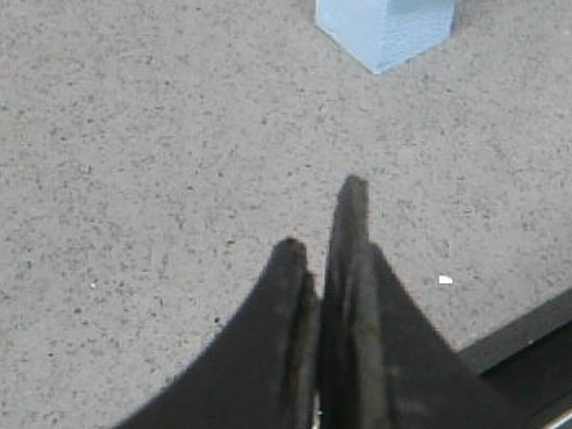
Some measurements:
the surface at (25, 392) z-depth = 34 cm.
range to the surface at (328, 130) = 44 cm.
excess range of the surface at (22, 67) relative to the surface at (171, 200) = 6 cm.
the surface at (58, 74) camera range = 47 cm.
